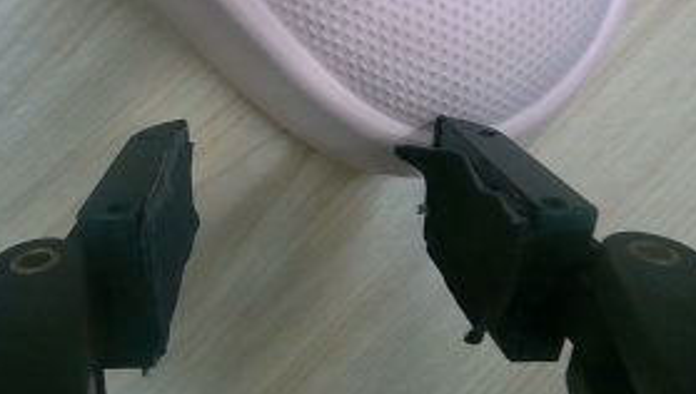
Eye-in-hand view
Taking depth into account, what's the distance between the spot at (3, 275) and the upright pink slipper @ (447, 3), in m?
0.08 m

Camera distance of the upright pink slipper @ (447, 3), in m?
0.10 m

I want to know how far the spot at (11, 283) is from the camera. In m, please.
0.06 m

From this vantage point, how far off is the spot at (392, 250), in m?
0.13 m

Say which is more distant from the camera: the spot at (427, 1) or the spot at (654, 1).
The spot at (654, 1)

